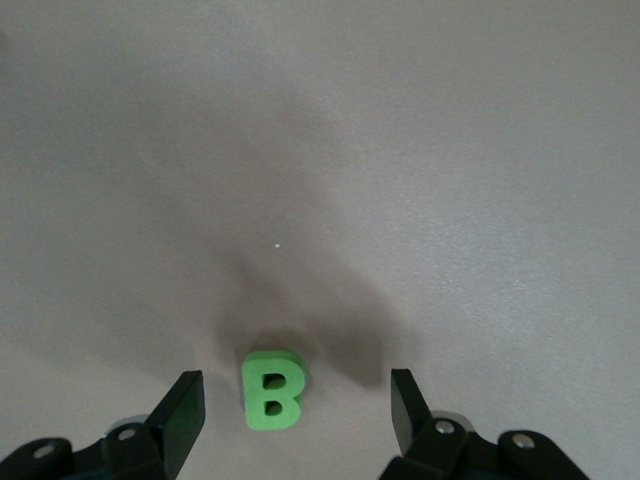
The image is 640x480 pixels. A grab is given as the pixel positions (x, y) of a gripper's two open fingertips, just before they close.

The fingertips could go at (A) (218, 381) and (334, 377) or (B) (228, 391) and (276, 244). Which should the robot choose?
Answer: A

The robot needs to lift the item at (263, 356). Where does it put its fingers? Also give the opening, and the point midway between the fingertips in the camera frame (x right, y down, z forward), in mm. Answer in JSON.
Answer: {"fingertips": [[276, 464], [279, 303]], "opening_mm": 73, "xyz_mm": [-19, 61, 161]}

